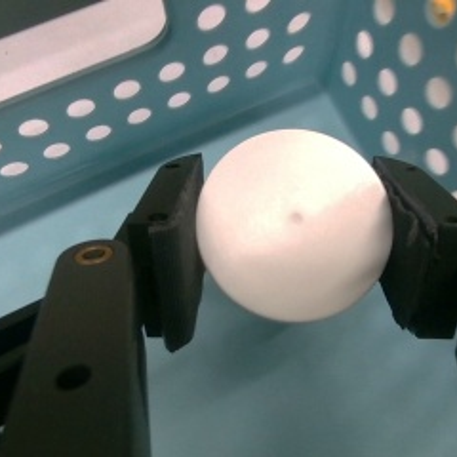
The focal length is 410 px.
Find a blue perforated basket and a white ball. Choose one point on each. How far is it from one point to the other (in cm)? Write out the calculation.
Blue perforated basket: at (454, 90), depth ~ 10.9 cm
White ball: at (296, 223), depth ~ 7.5 cm
Offset across the image ~ 5.7 cm
Depth offset = 10.9 - 7.5 = 3.4 cm
Distance = sqrt(offset across the image**2 + depth offset**2) = sqrt(5.7**2 + 3.4**2) = 6.6 cm
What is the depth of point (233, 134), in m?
0.163
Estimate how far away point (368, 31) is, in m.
0.131
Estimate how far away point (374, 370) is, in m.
0.145
